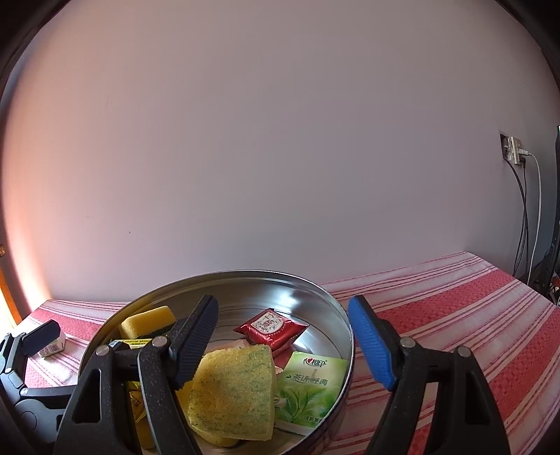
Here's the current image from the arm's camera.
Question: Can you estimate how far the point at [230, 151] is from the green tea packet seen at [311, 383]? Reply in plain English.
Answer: Roughly 0.297 metres in a straight line.

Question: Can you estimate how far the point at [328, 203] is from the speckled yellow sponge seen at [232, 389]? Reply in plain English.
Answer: Roughly 0.276 metres in a straight line.

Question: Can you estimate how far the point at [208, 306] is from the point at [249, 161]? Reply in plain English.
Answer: Roughly 0.243 metres in a straight line.

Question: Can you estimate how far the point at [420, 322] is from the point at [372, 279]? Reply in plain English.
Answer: Roughly 0.131 metres in a straight line.

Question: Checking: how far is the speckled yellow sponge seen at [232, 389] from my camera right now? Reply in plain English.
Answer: Roughly 0.105 metres.

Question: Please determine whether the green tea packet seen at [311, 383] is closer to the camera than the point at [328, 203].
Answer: Yes.

